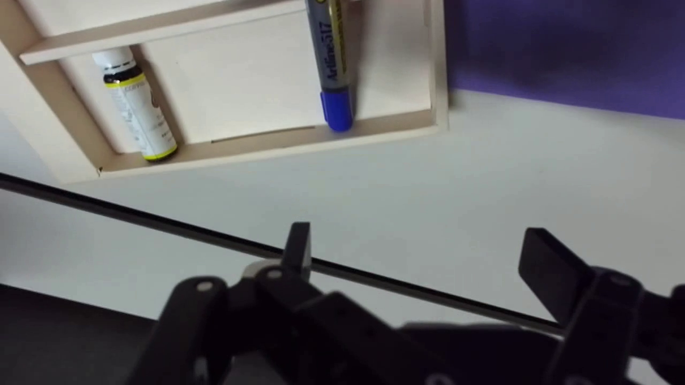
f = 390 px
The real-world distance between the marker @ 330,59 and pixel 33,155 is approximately 26.2 centimetres.
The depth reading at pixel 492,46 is 23.6 centimetres.
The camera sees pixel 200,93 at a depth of 26.8 centimetres.
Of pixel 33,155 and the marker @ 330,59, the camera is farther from pixel 33,155.
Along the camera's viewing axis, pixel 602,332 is 8.6 centimetres out.
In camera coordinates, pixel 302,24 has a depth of 23.4 centimetres.
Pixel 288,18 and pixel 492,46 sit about 12.3 centimetres from each other.
